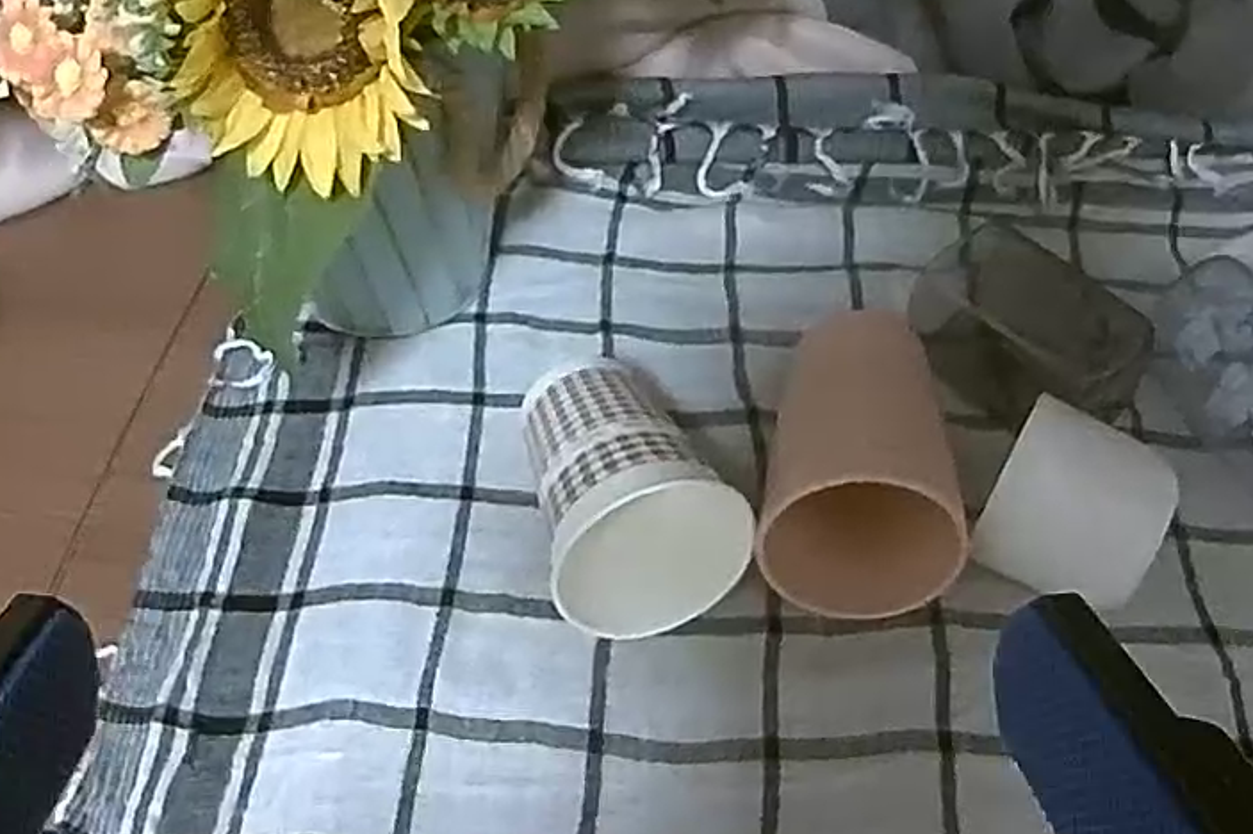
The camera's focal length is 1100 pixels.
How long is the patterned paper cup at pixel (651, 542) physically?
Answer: Approximately 0.103 meters
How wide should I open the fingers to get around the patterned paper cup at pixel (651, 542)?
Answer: Approximately 0.060 meters
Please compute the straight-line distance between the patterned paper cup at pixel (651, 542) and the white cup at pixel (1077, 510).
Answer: Approximately 0.151 meters
